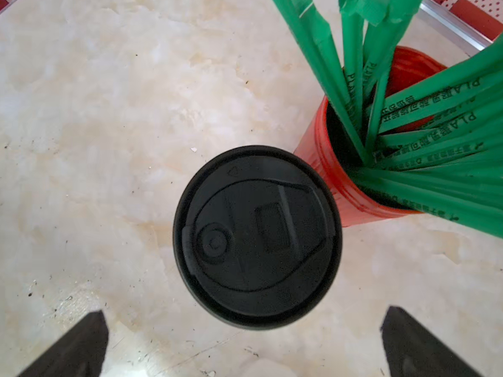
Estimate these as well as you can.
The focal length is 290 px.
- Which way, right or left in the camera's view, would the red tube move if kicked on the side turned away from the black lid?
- Left
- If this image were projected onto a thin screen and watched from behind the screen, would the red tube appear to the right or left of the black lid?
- Left
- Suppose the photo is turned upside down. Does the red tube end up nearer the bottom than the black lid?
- Yes
